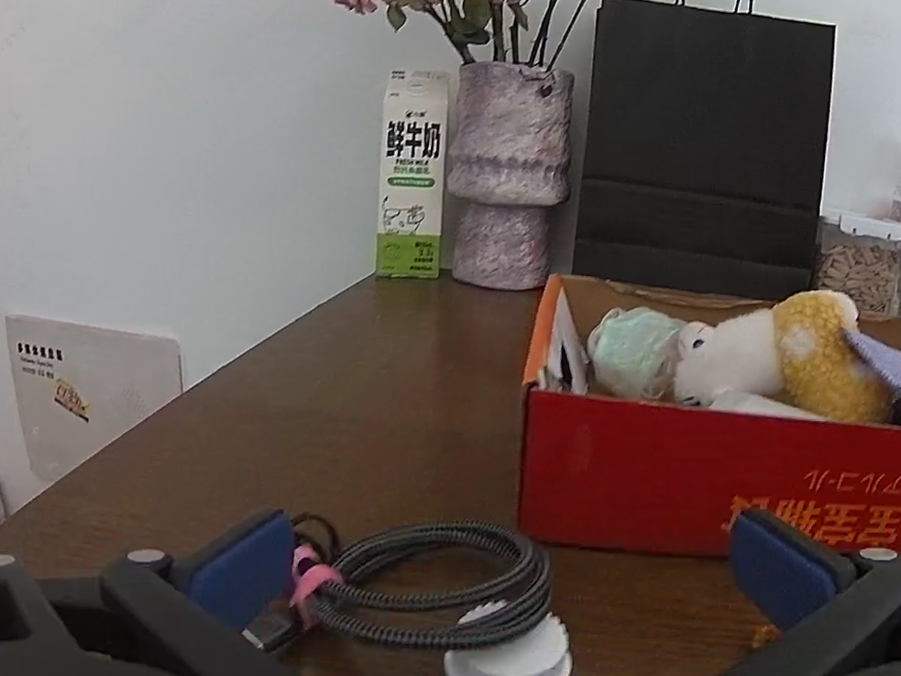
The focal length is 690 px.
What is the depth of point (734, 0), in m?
0.70
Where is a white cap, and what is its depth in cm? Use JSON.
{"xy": [510, 663], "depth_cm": 19.5}
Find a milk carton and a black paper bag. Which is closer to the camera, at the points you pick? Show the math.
Milk carton: at (413, 191), depth ≈ 73.2 cm
Black paper bag: at (702, 154), depth ≈ 66.2 cm
Depths: 66.2 < 73.2
Answer: black paper bag
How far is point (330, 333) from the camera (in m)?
0.55
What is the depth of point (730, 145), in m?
0.65
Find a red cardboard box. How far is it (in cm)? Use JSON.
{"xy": [702, 475], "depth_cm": 26.3}
